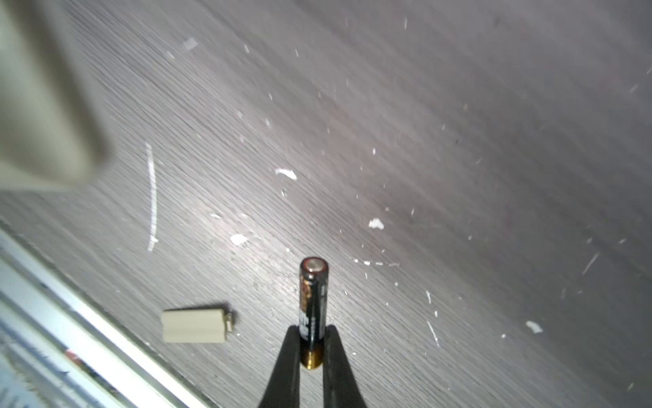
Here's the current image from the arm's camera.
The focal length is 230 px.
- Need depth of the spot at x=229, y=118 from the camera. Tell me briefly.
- It's roughly 171 millimetres from the lens.
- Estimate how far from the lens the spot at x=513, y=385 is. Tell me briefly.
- 173 millimetres from the camera.
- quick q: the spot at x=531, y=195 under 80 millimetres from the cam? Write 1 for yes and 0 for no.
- 0
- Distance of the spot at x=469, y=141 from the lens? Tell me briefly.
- Looks like 162 millimetres.
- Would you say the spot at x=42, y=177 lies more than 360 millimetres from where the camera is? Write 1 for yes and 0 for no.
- 0
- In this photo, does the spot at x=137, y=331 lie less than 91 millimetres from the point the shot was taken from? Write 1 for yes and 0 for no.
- 0
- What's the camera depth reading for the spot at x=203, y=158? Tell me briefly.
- The depth is 174 millimetres.
